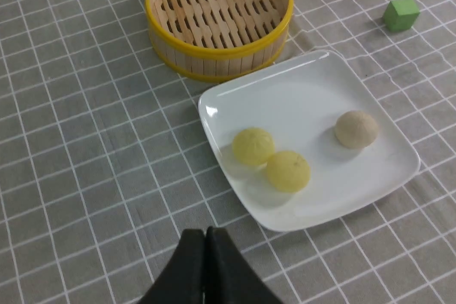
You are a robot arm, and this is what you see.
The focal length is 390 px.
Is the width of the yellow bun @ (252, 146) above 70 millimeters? No.
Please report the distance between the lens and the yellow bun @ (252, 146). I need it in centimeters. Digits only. 47.7
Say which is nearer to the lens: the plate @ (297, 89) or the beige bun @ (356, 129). beige bun
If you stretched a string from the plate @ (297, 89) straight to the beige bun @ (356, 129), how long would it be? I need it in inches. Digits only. 4.3
